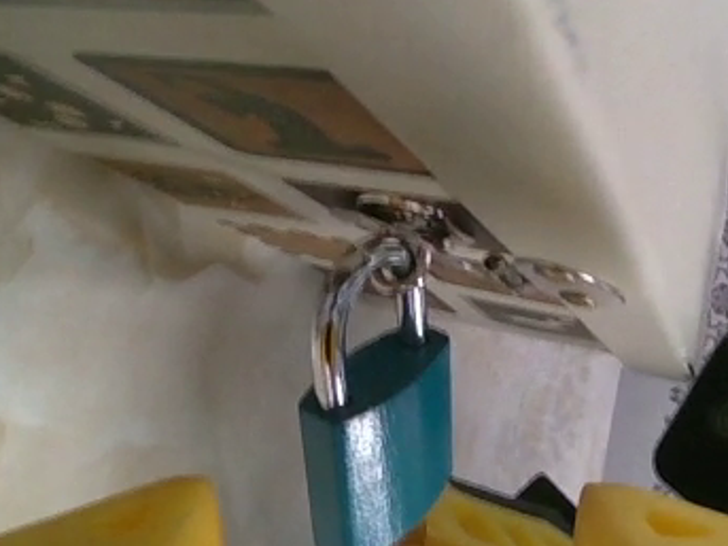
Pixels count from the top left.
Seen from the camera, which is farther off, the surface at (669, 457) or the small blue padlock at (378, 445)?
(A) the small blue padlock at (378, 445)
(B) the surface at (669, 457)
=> B
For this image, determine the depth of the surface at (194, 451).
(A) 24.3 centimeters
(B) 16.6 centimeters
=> B
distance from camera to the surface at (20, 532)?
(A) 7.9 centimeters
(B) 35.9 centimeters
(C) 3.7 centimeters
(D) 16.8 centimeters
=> A
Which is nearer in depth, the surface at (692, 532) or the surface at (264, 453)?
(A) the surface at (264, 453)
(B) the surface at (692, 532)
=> B
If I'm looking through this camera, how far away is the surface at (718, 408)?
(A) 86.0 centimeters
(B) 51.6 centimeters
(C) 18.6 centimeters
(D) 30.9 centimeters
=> C
